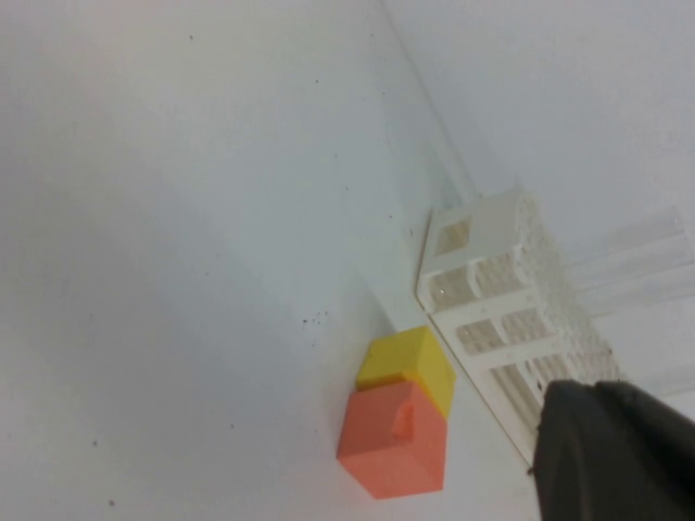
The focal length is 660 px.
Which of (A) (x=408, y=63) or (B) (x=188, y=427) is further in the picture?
(A) (x=408, y=63)

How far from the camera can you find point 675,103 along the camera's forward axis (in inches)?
22.62

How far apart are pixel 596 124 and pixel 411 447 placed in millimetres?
431

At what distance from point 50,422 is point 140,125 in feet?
0.416

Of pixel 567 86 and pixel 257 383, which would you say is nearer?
pixel 257 383

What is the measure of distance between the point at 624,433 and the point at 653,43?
1.814 ft

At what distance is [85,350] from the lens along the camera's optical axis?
0.656 ft

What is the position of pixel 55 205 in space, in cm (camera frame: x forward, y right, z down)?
(21.3, -9.4, -1.9)

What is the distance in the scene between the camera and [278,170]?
0.334 meters

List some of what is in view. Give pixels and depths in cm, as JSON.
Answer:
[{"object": "yellow block", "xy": [406, 369], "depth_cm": 30.7}]

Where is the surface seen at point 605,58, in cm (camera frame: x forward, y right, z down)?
(57.0, 22.0, -17.7)

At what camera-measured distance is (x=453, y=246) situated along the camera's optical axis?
43.8cm

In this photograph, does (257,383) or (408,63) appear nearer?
(257,383)

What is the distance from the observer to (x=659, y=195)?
615mm

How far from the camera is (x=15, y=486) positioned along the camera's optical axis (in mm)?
168

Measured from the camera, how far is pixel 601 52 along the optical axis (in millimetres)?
569

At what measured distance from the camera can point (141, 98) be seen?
27.0 centimetres

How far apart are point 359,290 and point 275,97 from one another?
0.379 ft
